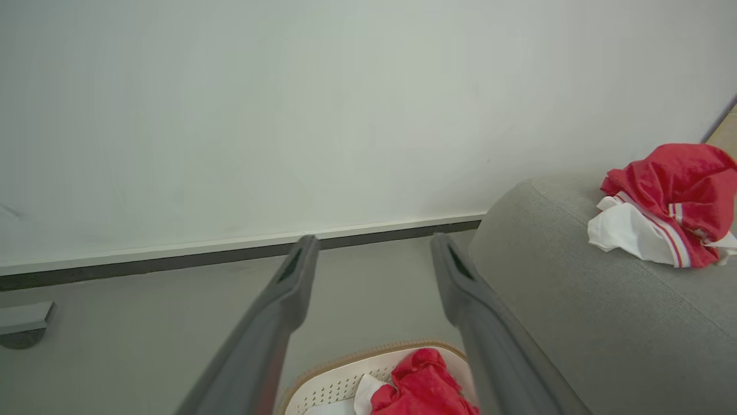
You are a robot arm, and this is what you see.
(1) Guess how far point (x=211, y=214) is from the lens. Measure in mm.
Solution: About 583 mm
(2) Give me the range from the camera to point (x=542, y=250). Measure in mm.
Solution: About 489 mm
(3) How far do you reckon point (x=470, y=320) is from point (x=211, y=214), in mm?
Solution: About 624 mm
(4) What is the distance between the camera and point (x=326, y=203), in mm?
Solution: About 677 mm
